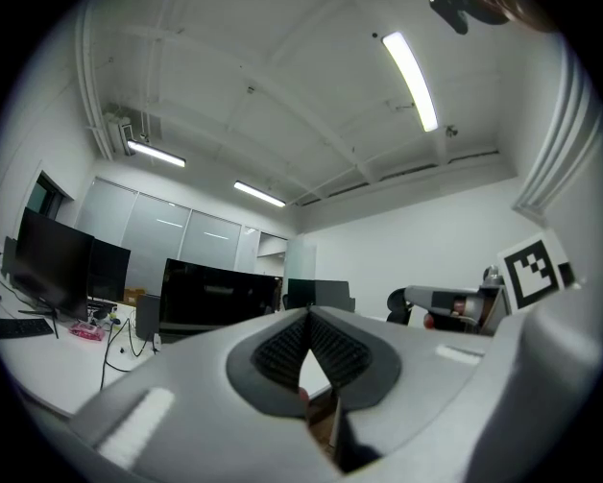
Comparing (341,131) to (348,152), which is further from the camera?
(348,152)

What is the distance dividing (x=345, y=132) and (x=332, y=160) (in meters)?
0.73

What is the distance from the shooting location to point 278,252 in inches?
157.33

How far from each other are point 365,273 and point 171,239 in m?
3.77

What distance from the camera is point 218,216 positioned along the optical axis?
2895mm

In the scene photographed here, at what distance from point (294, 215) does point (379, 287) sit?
3.10 meters

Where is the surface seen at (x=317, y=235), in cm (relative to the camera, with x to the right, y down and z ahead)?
(41.5, -15.0, 374.4)

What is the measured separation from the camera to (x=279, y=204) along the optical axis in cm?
311.9

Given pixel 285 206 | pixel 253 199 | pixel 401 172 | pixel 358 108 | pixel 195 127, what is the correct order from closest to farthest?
pixel 358 108, pixel 195 127, pixel 401 172, pixel 253 199, pixel 285 206

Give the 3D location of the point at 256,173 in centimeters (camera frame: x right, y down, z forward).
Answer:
(-110.4, -168.2, 327.4)

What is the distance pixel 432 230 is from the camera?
1.88 meters

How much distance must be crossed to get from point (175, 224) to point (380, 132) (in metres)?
4.09

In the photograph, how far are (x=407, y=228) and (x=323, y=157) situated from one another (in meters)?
2.11

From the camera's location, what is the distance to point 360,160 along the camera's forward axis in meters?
2.34

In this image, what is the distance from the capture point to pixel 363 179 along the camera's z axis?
310.5 centimetres

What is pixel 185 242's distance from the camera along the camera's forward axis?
7.850 ft

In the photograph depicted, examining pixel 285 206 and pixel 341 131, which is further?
pixel 285 206

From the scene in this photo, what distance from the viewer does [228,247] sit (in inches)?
116.84

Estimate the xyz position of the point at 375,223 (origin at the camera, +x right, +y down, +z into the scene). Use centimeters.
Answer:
(147.9, -35.9, 266.6)

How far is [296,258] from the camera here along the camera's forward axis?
11.780 feet

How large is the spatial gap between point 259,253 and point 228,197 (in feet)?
5.21

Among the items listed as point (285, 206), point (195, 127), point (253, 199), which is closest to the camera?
point (195, 127)

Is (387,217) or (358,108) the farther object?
(387,217)
